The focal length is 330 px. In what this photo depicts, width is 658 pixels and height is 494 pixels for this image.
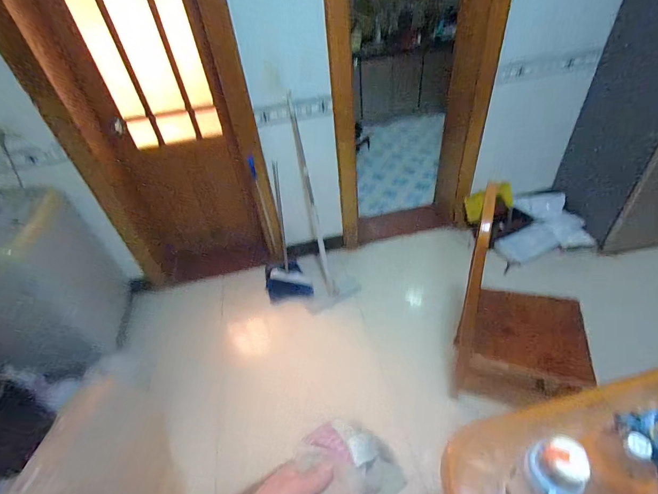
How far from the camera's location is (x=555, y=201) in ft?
7.508

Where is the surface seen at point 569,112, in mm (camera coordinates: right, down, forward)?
(1543, -867, 2142)

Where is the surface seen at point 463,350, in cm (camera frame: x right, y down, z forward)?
(56.0, 43.3, 138.8)

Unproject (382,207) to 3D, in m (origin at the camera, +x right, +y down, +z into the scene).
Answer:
(0.450, -0.336, 2.818)

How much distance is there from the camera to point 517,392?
1253 mm

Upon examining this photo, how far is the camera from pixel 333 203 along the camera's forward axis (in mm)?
2023

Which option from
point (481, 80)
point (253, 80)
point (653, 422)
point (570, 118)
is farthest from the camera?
point (570, 118)

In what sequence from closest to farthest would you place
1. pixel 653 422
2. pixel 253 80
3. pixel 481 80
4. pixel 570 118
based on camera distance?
pixel 653 422, pixel 253 80, pixel 481 80, pixel 570 118

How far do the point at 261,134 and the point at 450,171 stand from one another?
1.254 metres

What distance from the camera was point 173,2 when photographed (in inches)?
61.70

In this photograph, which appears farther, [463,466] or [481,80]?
[481,80]

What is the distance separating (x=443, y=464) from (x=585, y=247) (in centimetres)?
211.9

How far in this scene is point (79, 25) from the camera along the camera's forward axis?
154.8 cm

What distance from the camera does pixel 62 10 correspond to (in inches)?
57.66

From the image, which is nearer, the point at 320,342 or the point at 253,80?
the point at 253,80

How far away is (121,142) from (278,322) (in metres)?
1.298

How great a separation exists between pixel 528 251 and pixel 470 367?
4.219 ft

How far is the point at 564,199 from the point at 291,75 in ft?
6.504

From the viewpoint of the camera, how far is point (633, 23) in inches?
68.27

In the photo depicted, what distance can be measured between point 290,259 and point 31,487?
59.77 inches

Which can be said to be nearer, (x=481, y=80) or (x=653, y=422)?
(x=653, y=422)

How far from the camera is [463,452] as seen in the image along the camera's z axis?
0.707 m

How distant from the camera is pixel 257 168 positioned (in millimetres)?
1838
